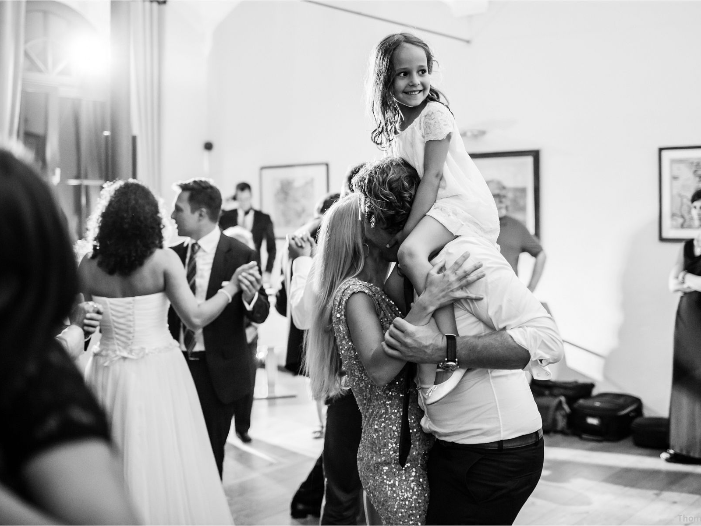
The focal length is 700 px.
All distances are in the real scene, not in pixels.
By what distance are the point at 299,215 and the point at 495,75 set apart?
2.83 m

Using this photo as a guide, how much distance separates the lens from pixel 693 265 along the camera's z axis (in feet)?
16.5

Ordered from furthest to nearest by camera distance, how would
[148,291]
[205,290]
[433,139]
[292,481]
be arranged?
[292,481] → [205,290] → [148,291] → [433,139]

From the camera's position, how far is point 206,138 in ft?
27.5

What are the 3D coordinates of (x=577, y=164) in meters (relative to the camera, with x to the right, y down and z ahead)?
(1.97, -0.86, 6.07)

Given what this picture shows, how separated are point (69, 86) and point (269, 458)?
151 inches

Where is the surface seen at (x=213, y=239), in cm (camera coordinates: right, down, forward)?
(-71, -12, 360)

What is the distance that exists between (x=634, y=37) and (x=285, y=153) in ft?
13.0

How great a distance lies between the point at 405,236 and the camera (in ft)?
6.71

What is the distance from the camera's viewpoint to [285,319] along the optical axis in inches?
318

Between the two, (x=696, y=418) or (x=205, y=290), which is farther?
(x=696, y=418)

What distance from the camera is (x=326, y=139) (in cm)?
775

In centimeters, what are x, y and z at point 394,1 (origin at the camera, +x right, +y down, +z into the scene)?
(43, -255, 682)

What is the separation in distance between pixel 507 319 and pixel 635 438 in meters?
4.31

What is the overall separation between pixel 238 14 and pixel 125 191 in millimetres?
5906

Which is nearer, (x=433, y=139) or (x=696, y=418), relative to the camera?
(x=433, y=139)

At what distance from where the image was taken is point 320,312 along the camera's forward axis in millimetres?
2139

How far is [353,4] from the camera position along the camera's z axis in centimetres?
705

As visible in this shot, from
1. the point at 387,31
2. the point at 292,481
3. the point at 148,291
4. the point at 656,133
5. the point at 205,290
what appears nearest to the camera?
the point at 148,291

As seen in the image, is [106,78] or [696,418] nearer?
[696,418]

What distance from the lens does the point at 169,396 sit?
9.93 ft

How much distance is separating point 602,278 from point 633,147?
44.4 inches

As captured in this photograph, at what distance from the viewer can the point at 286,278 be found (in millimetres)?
3871
